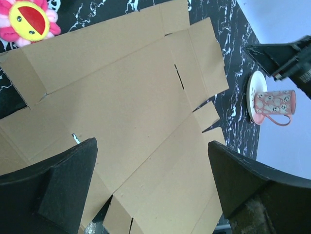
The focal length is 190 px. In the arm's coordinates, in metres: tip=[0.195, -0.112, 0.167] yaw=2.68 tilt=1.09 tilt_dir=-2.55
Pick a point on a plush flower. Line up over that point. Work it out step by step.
Plush flower: pixel (29, 19)
Where the gripper would land: (76, 132)
Gap right in the image ≈ -0.062 m
Gap up in the image ≈ 0.127 m
Image right, in the arm's axes = (cos(yaw), sin(yaw)) = (cos(2.68), sin(2.68)) = (-0.895, 0.445)
Image up, in the arm's axes = (-sin(yaw), cos(yaw)) = (-0.445, -0.895)
Move = gap right · image right + gap up · image up = -0.062 · (-0.895, 0.445) + 0.127 · (-0.445, -0.895) = (-0.001, -0.141) m
Goal = tip + move = (0.195, -0.112) + (-0.001, -0.141) = (0.194, -0.253) m
Distance to move = √((-0.001)² + (-0.141)²) = 0.141 m
Lined up before moving (within 0.02 m)? 0.141 ≥ 0.02, so no
